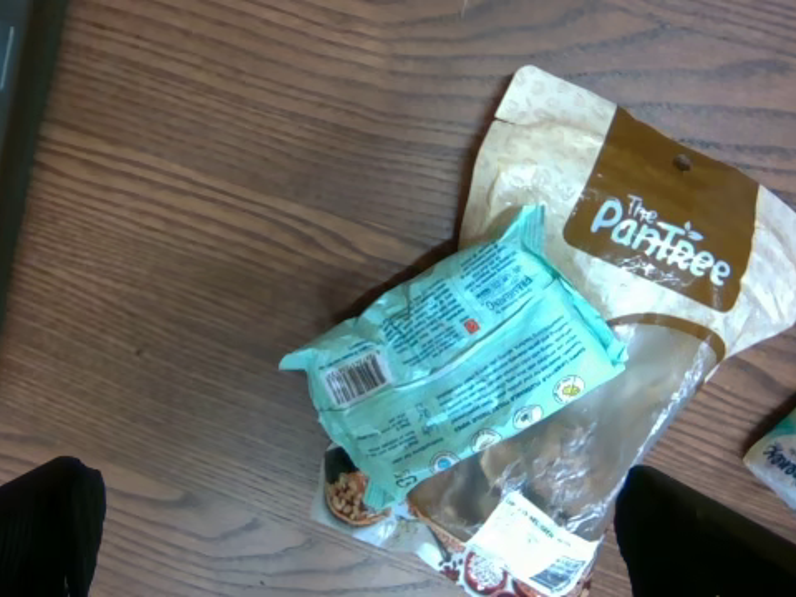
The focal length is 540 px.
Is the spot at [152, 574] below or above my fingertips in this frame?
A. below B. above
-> A
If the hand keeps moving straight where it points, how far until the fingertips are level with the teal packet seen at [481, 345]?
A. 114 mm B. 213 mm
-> A
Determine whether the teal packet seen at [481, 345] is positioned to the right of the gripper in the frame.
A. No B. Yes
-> B
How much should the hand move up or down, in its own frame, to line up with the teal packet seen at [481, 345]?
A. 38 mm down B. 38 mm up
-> A
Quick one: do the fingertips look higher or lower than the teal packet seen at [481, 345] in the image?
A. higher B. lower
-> B
